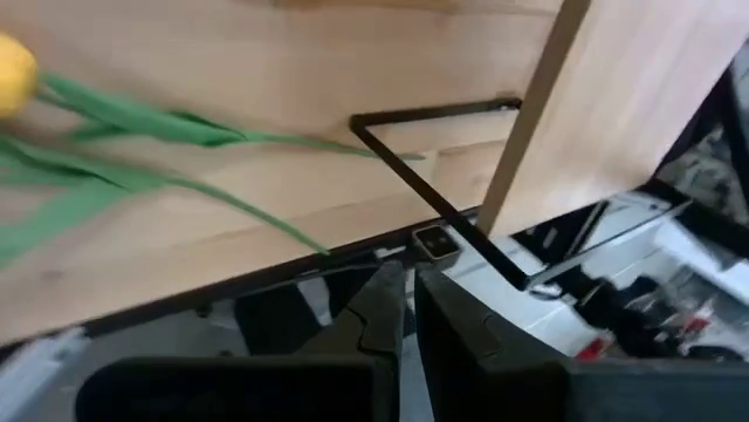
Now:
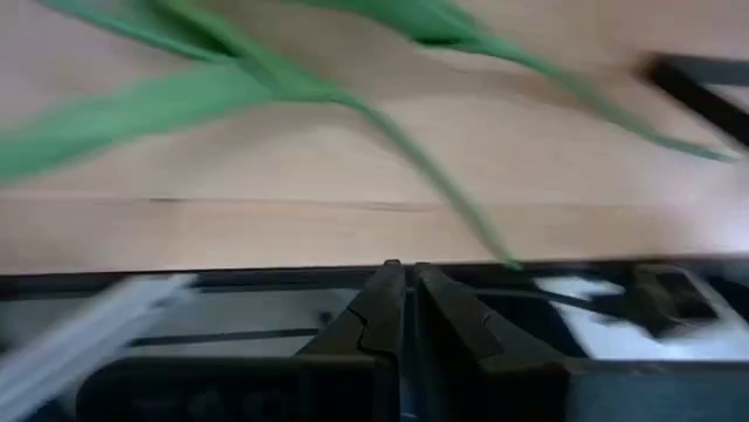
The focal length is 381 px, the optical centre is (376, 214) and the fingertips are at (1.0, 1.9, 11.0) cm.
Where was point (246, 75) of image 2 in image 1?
[107, 185]
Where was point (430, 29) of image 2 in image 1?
[210, 137]
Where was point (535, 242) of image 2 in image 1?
[333, 234]
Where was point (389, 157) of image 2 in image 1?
[212, 205]
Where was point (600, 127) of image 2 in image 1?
[344, 157]
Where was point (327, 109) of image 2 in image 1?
[162, 188]
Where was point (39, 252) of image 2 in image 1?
out of view
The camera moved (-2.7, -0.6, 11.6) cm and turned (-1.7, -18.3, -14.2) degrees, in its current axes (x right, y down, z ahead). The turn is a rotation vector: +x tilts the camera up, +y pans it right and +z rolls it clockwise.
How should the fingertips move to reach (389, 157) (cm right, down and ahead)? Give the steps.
In image 1: (212, 205)
Lens distortion: small
Corrected for the turn = (212, 205) rotated by (1.7, 18.3, 14.2) degrees = (349, 172)
Disparity in x = 349 − 389 = -40 px
Pixels from centre = 349 − 376 = -27 px
Depth = (focal length × move right − pixels from centre × move ahead) / disparity = (381 × (-2.7) − (-27) × 11.6) / (-40) = (-1028.7 − (-313.2)) / (-40) = -715.5 / (-40) = 17.9 cm
Right of the camera = (x − centre x) × depth / focal length = (389 − 376) × 17.9 / 381 = 0.6 cm
Down from the camera = (y − centre y) × depth / focal length = (157 − 214) × 17.9 / 381 = -2.7 cm
Offset = (right, down, depth) − fingertips = (0.6, -2.7, 17.9) − (1.0, 1.9, 11.0) = (-0.4, -4.6, 6.9) cm
Between the fingers? no
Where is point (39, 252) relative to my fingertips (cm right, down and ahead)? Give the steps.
In image 1: out of view, so can't triangulate
Estimated depth ≈ 18.3 cm
Right of the camera ≈ -16.5 cm
Down from the camera ≈ 1.9 cm
Offset = (right, down, depth) − fingertips = (-16.5, 1.9, 18.3) − (1.0, 1.9, 11.0) = (-17.5, 0.0, 7.3) cm
Between the fingers? no
